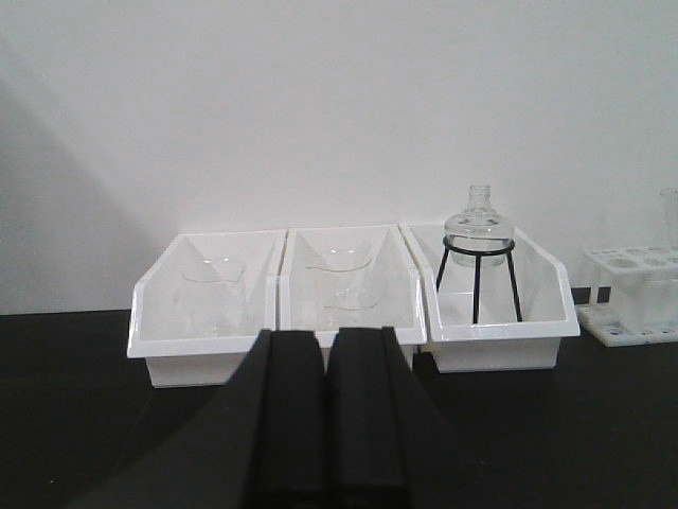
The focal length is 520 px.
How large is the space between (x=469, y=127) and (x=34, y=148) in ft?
1.90

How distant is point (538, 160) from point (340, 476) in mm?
720

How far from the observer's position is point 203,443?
0.07 meters

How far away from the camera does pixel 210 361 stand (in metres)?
0.56

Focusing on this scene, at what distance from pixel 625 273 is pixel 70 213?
704 mm

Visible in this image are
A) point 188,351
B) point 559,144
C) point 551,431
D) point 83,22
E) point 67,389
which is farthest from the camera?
point 559,144

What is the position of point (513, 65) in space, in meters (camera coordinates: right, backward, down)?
(0.237, -0.675, -0.213)

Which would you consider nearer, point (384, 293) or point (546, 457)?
point (546, 457)

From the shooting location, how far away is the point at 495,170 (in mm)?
723

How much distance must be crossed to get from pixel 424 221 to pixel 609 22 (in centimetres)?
33.7

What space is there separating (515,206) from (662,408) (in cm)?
31.7

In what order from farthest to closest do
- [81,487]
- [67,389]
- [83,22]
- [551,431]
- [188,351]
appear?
[83,22] → [67,389] → [188,351] → [551,431] → [81,487]

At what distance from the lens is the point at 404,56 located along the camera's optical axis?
66.9 cm

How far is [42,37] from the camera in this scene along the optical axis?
2.154 feet

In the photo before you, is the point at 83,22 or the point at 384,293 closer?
the point at 384,293

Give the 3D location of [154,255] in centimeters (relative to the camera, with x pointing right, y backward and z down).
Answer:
(-24.8, -75.3, 3.3)

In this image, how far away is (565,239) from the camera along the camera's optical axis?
2.493ft

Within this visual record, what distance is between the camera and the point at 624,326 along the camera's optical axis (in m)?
0.64

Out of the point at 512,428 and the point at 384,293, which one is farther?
the point at 384,293

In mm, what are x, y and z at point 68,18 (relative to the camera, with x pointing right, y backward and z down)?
(-317, -649, -262)

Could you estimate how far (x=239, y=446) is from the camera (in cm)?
7.3

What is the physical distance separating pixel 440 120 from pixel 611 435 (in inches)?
16.22

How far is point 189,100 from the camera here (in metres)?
0.68
